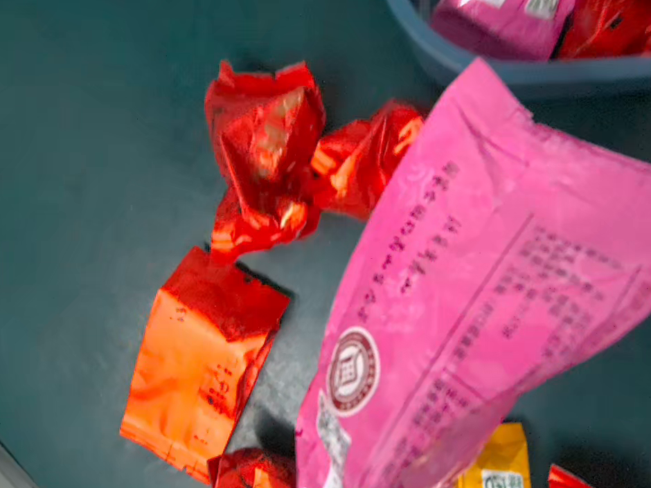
**If the pink sachet near x=507, y=4 had been mistakenly moved to exactly where the orange-red sachet near x=216, y=312 is, which way would it need to go back in the image, right or left?**
right

**Is there more horizontal room between the orange-red sachet near x=216, y=312 and the left edge of the photo than between it and the right edge?**
no

